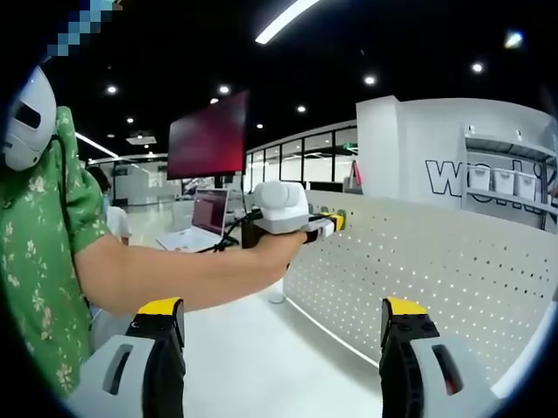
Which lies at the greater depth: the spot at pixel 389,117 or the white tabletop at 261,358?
the spot at pixel 389,117

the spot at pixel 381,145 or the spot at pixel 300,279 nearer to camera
the spot at pixel 300,279

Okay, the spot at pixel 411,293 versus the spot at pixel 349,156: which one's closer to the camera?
the spot at pixel 411,293

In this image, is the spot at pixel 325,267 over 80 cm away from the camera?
no

